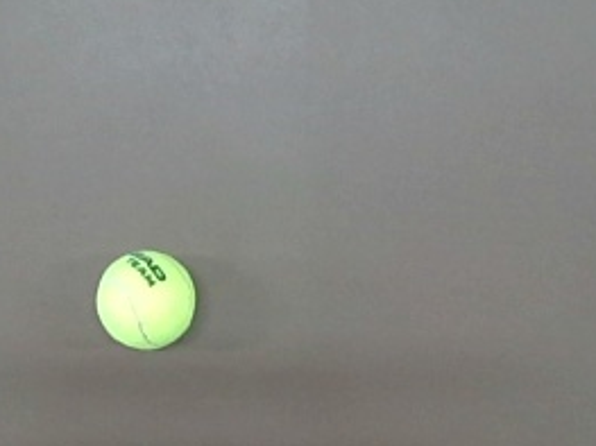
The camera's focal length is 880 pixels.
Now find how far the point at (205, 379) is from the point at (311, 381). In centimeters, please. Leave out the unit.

7.6

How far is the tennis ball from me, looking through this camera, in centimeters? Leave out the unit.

55.7

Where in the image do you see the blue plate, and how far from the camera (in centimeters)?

No blue plate visible

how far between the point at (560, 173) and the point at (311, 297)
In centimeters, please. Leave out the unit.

19.3

